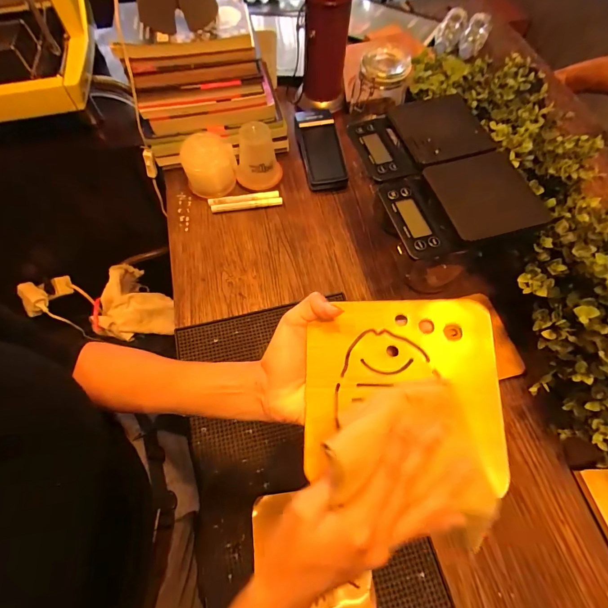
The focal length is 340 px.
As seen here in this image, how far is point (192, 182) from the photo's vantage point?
674 mm

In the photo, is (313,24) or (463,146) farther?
(313,24)

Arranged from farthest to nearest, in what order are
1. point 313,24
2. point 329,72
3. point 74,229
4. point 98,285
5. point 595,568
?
point 98,285, point 74,229, point 329,72, point 313,24, point 595,568

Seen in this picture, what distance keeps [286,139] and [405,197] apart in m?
0.366

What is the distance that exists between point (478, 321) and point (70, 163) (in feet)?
3.010

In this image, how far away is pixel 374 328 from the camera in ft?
0.924

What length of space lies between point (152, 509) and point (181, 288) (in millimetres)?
367

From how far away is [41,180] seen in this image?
79.3 cm

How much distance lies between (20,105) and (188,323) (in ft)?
1.795

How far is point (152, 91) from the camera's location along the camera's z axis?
0.611 metres

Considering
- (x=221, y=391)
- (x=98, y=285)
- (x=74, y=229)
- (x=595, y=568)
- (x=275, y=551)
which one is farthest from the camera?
(x=98, y=285)

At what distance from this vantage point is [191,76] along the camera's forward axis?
0.600 meters

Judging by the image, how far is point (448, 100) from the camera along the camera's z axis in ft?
1.781

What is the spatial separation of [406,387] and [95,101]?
2.966ft

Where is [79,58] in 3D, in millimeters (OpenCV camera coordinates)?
(-519, -567, 767)

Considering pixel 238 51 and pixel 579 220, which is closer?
pixel 579 220

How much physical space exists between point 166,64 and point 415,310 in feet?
2.006

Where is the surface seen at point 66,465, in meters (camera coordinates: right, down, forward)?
(-0.218, 0.148, 0.309)

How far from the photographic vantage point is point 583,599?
0.441 metres

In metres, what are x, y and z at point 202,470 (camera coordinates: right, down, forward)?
(-0.144, 0.236, 0.485)

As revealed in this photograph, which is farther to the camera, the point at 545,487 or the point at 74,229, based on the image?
the point at 74,229

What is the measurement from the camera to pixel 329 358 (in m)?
0.281

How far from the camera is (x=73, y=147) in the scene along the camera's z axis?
76.4 cm
